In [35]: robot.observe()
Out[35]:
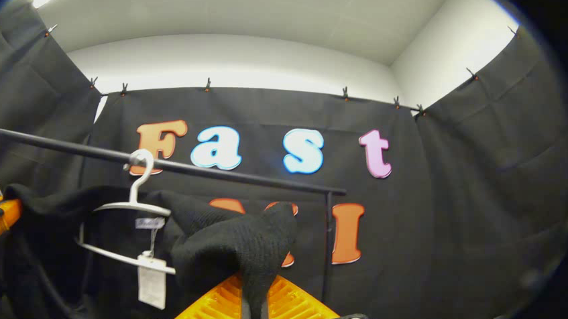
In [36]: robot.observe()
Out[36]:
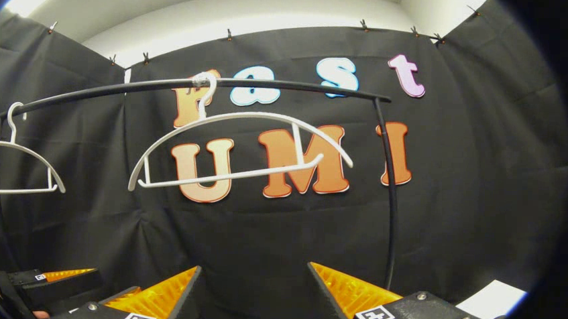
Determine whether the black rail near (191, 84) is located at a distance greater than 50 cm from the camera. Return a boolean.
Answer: false
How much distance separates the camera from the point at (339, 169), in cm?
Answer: 88.9 cm
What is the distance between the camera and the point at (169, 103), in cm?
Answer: 103.3 cm
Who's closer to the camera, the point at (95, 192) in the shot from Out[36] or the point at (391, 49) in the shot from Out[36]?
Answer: the point at (95, 192) in the shot from Out[36]
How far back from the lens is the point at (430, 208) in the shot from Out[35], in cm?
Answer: 96.8 cm
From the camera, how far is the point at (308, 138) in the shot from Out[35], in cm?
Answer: 105.7 cm
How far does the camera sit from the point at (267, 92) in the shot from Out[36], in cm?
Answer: 103.2 cm
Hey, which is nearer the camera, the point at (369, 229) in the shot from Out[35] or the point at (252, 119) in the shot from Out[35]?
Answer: the point at (369, 229) in the shot from Out[35]
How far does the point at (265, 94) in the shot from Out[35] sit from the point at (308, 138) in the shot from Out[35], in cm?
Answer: 39.5 cm
